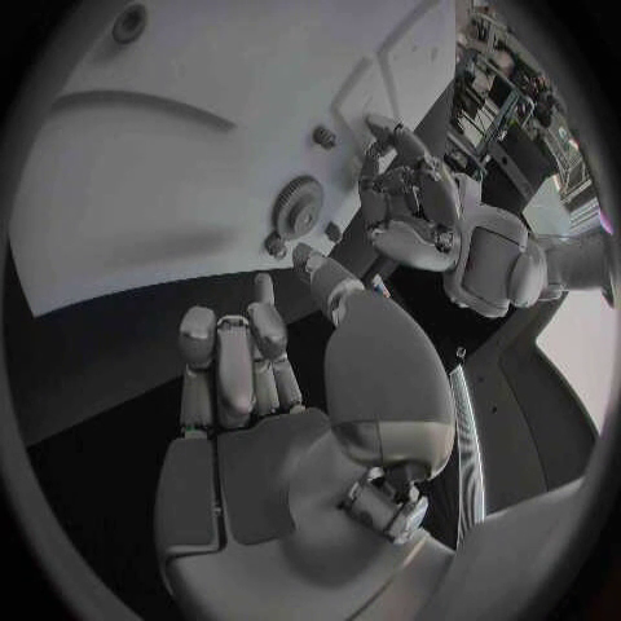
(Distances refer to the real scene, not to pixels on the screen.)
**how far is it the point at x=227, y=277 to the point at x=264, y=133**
About 0.111 m

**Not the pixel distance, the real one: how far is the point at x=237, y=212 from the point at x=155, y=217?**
About 0.063 m

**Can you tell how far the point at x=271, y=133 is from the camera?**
About 0.100 m

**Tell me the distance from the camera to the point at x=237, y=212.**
About 0.126 m

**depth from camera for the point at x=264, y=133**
About 0.097 m

